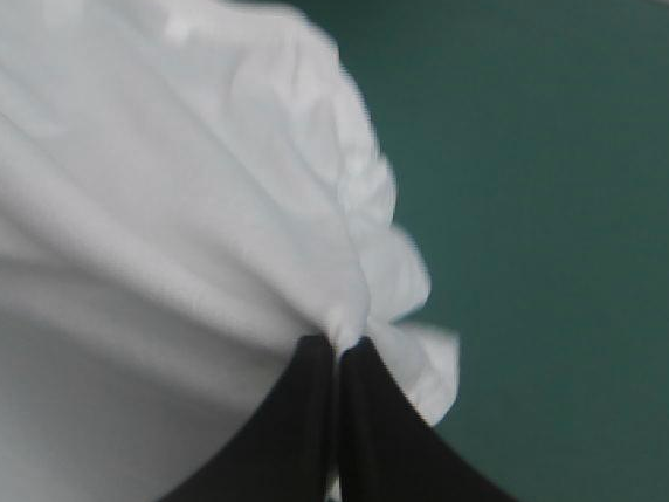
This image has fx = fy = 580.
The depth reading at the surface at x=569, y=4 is 16 inches.
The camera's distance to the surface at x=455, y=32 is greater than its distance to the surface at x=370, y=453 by 13 inches.
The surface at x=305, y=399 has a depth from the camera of 4 inches.
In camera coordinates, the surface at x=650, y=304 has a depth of 14 inches.
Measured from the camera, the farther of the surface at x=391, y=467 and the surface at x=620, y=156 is the surface at x=620, y=156.
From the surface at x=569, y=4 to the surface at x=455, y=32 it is 3 inches.
